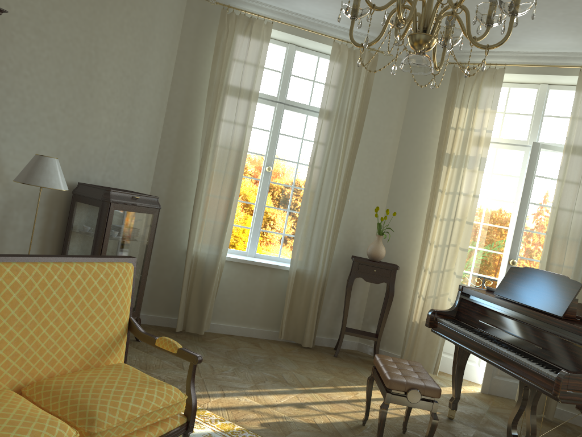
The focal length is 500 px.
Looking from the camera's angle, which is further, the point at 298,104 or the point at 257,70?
the point at 298,104

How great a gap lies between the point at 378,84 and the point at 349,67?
1.60 ft

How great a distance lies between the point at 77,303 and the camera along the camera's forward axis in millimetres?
2453

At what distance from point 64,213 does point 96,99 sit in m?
1.07

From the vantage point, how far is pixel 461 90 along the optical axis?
550cm

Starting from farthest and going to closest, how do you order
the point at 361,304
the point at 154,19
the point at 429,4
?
the point at 361,304 > the point at 154,19 > the point at 429,4

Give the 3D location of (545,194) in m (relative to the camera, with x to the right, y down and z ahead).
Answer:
(2.67, -0.25, 5.28)

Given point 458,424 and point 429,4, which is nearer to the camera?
point 429,4

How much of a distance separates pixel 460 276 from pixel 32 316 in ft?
14.1

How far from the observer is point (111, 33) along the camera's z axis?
457 cm

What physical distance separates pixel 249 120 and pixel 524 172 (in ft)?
10.1

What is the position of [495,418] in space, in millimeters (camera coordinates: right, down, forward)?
(1877, 1830, 4617)

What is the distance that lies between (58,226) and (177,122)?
164 cm

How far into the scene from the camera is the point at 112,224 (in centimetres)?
427

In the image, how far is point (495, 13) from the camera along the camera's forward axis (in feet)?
5.89

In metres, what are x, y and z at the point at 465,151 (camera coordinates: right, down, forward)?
(1.88, -0.72, 5.45)

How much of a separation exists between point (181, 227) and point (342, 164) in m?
1.91

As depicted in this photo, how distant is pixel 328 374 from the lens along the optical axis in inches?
194

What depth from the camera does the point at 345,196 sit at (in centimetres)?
569

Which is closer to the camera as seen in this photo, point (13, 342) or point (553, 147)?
point (13, 342)

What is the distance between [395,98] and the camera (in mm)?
5941

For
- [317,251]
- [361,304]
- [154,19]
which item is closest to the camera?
[154,19]

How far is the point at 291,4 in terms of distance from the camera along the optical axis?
5263 mm
